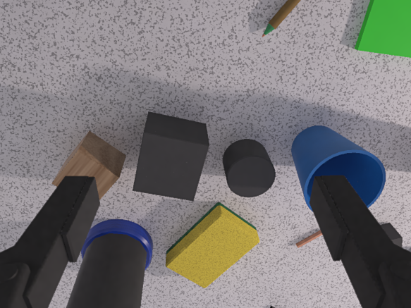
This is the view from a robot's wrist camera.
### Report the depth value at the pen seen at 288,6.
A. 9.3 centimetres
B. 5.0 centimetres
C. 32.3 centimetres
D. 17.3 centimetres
C

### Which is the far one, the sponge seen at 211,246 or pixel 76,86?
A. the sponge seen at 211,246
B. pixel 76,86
A

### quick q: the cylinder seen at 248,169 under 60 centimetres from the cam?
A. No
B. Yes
B

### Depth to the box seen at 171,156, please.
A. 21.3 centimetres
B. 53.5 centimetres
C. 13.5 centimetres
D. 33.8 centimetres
D

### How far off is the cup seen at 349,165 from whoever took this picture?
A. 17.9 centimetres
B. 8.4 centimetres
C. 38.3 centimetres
C

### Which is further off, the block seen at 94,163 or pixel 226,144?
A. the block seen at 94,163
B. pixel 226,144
B

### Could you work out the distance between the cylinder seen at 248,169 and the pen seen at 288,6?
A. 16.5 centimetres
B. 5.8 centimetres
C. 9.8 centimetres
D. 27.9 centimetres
A

